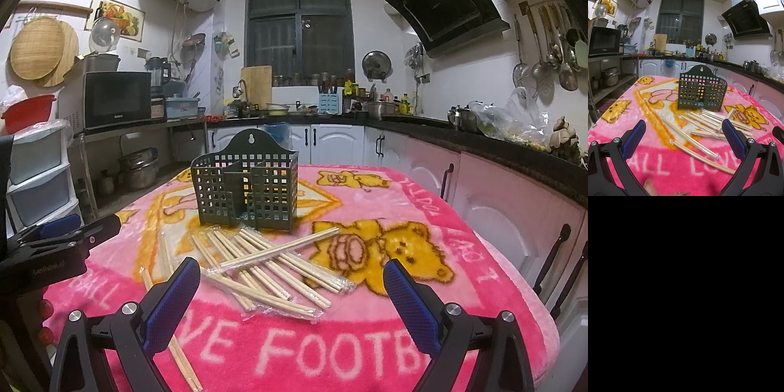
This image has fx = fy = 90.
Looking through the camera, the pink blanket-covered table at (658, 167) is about 136 mm away.
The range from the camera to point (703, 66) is 355 mm.
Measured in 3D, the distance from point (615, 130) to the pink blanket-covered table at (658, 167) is 158 mm.
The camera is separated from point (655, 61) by 1497 mm.
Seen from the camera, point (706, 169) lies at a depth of 141 mm.
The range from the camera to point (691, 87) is 316 mm.
